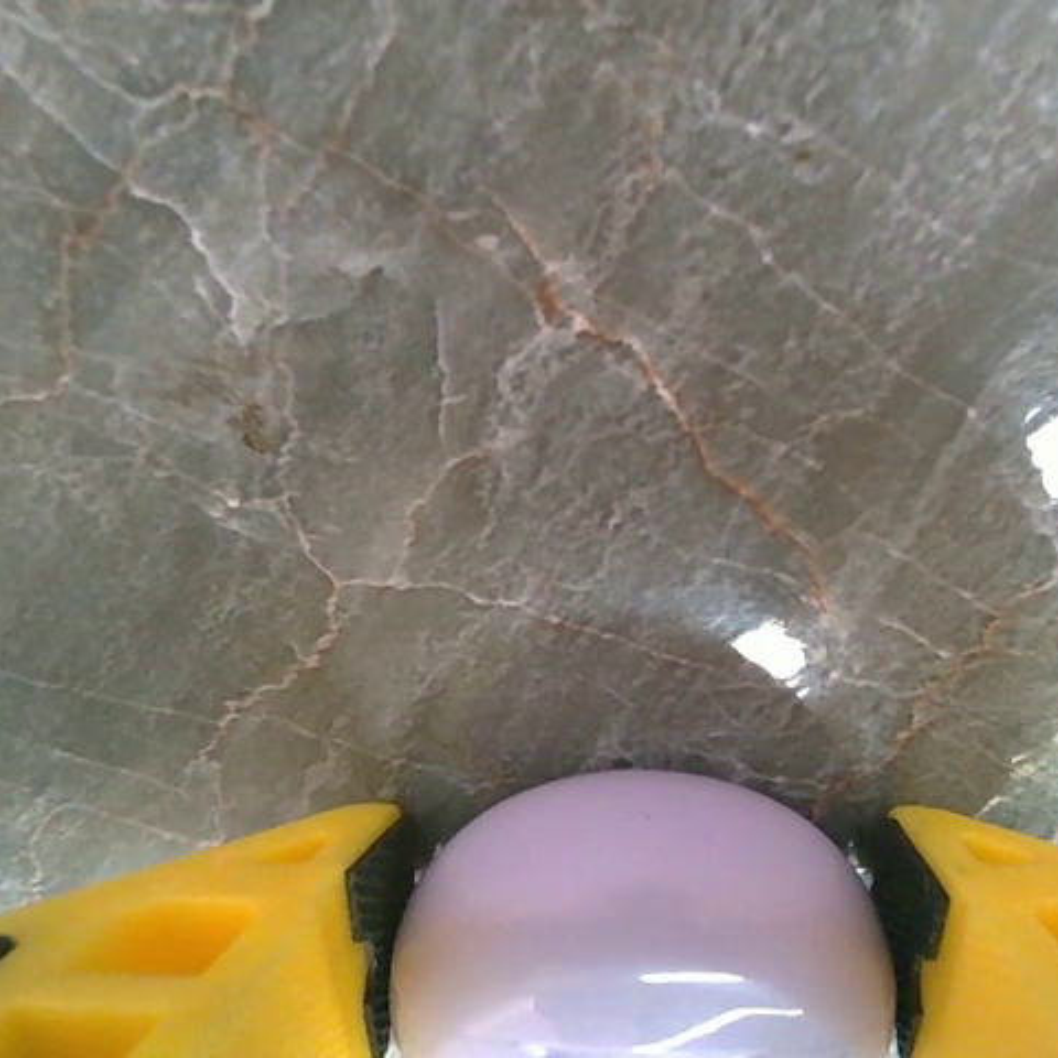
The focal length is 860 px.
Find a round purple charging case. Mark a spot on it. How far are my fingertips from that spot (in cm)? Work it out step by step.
Where the fingertips would meet: at (644, 846), depth: about 9.3 cm
Round purple charging case: at (620, 913), depth: about 8.0 cm
Forward = object depth - fingertip depth = 8.0 - 9.3 = -1.3 cm
Right of the fingertips: about -0.2 cm
Down from the fingertips: about 0.1 cm
Distance = sqrt(forward^2 + right^2 + down^2) = sqrt((-1.3)^2 + (-0.2)^2 + 0.1^2) = 1.3 cm
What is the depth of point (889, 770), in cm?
8.7
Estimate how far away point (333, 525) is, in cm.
7.4
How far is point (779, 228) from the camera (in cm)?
6.2
